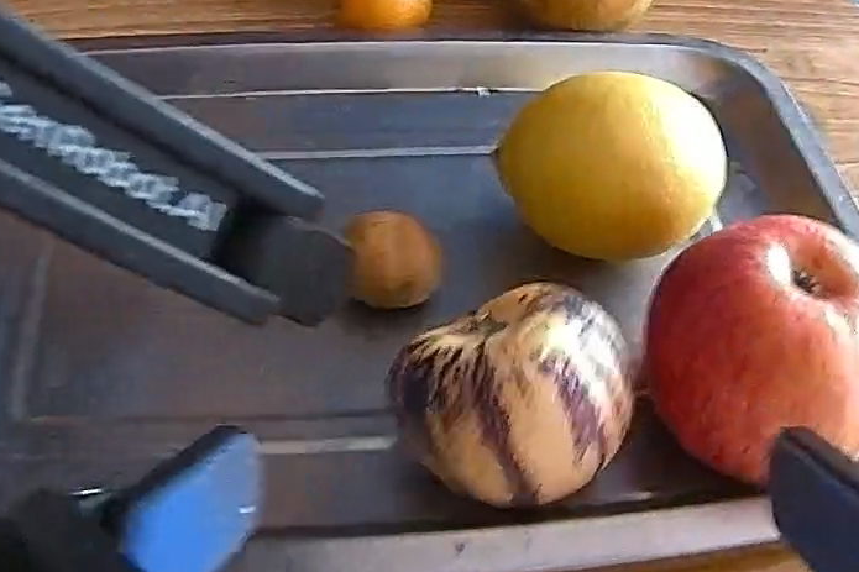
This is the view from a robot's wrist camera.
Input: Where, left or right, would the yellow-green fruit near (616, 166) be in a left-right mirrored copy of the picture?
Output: left
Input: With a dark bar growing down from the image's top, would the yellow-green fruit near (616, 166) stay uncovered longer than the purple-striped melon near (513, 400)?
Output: no
